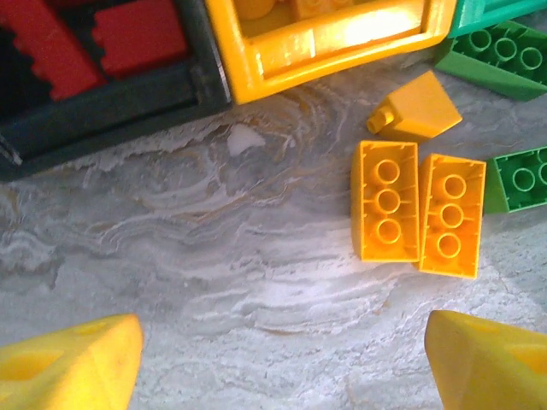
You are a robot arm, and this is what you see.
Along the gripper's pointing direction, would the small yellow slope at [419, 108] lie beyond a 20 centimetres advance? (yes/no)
no

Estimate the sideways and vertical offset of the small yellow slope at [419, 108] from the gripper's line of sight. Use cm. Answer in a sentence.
Lining up the fingers on the small yellow slope at [419, 108] means moving them 7.1 centimetres right and 4.2 centimetres up.

